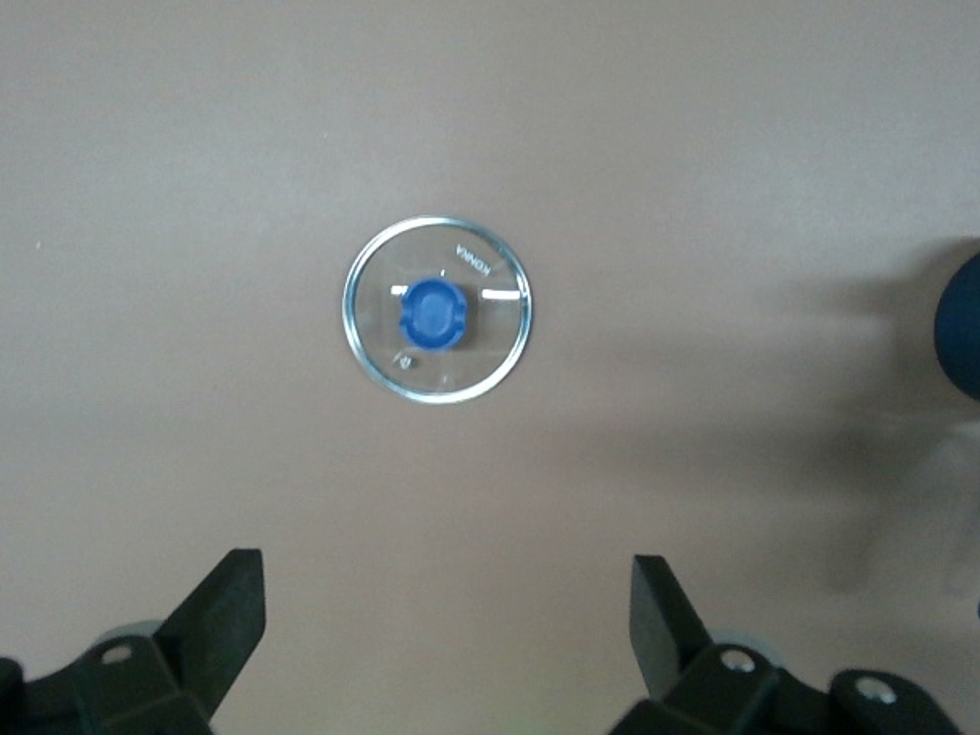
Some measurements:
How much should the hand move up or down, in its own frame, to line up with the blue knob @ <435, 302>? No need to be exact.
0.07 m up.

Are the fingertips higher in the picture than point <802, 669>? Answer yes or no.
Yes.

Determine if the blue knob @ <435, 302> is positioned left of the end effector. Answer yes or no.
Yes.

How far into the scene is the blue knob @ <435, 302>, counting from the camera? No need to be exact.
0.52 m.

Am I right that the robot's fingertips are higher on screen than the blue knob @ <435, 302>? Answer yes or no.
No.

